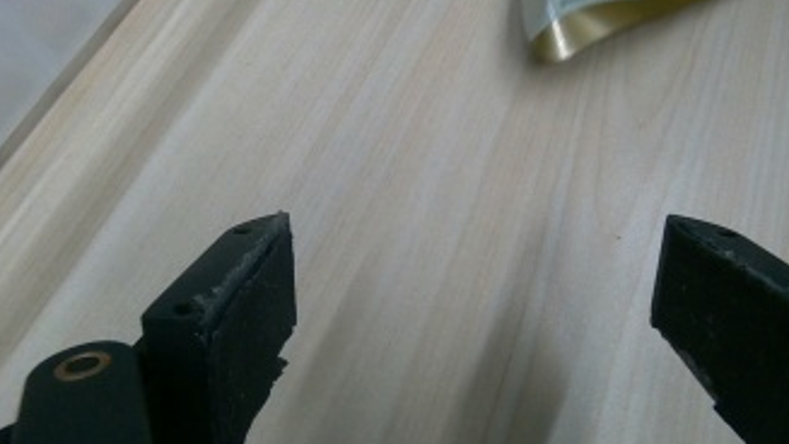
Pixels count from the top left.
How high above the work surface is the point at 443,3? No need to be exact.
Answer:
Roughly 0 centimeters.
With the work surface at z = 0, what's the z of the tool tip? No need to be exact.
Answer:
Roughly 2 centimeters.
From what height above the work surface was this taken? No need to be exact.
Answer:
Roughly 13 centimeters.
